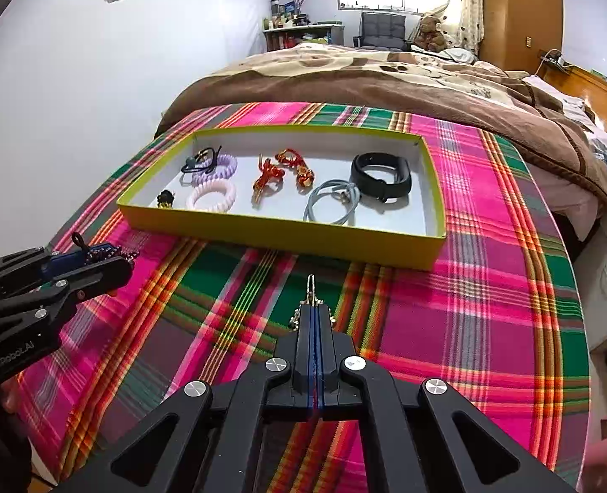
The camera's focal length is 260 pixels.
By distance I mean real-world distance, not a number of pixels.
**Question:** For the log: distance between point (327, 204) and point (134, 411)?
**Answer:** 211 mm

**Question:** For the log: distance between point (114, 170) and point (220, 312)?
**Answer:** 1526 mm

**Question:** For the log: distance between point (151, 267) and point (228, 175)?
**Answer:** 121 mm

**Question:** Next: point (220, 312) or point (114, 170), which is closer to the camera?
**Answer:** point (220, 312)

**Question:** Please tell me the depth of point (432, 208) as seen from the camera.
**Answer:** 178 mm

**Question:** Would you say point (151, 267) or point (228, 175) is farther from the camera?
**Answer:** point (228, 175)

